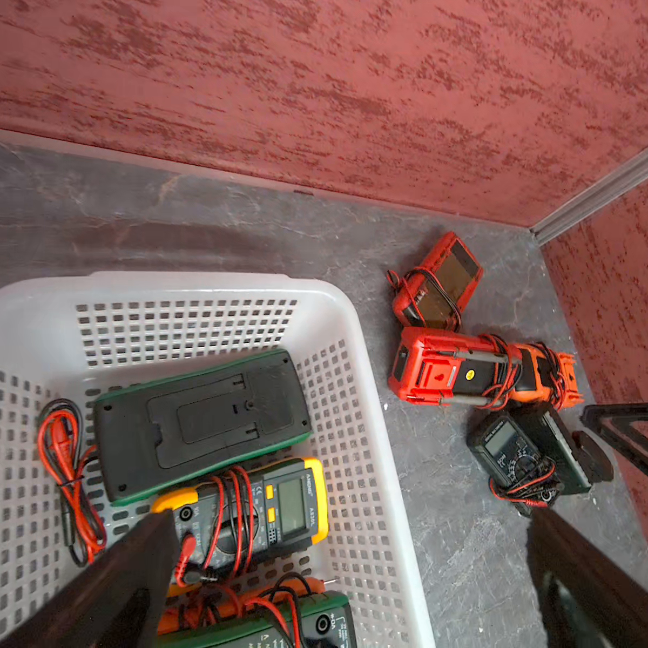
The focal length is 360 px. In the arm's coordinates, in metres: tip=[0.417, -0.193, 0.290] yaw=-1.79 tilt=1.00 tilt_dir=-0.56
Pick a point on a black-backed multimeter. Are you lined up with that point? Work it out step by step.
Black-backed multimeter: pixel (198, 416)
Spot straight below the gripper: (211, 515)
Error right in the picture ≈ -0.020 m
Error up in the picture ≈ 0.069 m
Picture right, in the arm's axes = (cos(yaw), sin(yaw)) = (cos(-1.79), sin(-1.79)) = (-0.217, -0.976)
Picture up, in the arm's axes = (-sin(yaw), cos(yaw)) = (0.976, -0.217)
Move = error right × picture right + error up × picture up = -0.020 × (-0.217, -0.976) + 0.069 × (0.976, -0.217) = (0.072, 0.005) m
Goal = tip + move = (0.417, -0.193) + (0.072, 0.005) = (0.489, -0.188) m
Distance to move = √(0.072² + 0.005²) = 0.072 m
Lined up (within 0.02 m)? 0.072 ≥ 0.02, so no
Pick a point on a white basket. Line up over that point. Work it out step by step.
White basket: pixel (170, 281)
Spot straight below the gripper: (211, 515)
Error right in the picture ≈ -0.060 m
Error up in the picture ≈ 0.144 m
Picture right, in the arm's axes = (cos(yaw), sin(yaw)) = (cos(-1.79), sin(-1.79)) = (-0.217, -0.976)
Picture up, in the arm's axes = (-sin(yaw), cos(yaw)) = (0.976, -0.217)
Move = error right × picture right + error up × picture up = -0.060 × (-0.217, -0.976) + 0.144 × (0.976, -0.217) = (0.154, 0.027) m
Goal = tip + move = (0.417, -0.193) + (0.154, 0.027) = (0.571, -0.166) m
Distance to move = √(0.154² + 0.027²) = 0.156 m
Already lined up (within 0.02 m)? 0.156 ≥ 0.02, so no
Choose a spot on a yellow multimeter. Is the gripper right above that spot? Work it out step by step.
Yellow multimeter: pixel (283, 504)
Spot straight below the gripper: (211, 515)
Error right in the picture ≈ 0.059 m
Error up in the picture ≈ 0.008 m
Picture right, in the arm's axes = (cos(yaw), sin(yaw)) = (cos(-1.79), sin(-1.79)) = (-0.217, -0.976)
Picture up, in the arm's axes = (-sin(yaw), cos(yaw)) = (0.976, -0.217)
Move = error right × picture right + error up × picture up = 0.059 × (-0.217, -0.976) + 0.008 × (0.976, -0.217) = (-0.005, -0.059) m
Goal = tip + move = (0.417, -0.193) + (-0.005, -0.059) = (0.412, -0.252) m
Distance to move = √((-0.005)² + (-0.059)²) = 0.059 m
Lined up (within 0.02 m)? 0.059 ≥ 0.02, so no
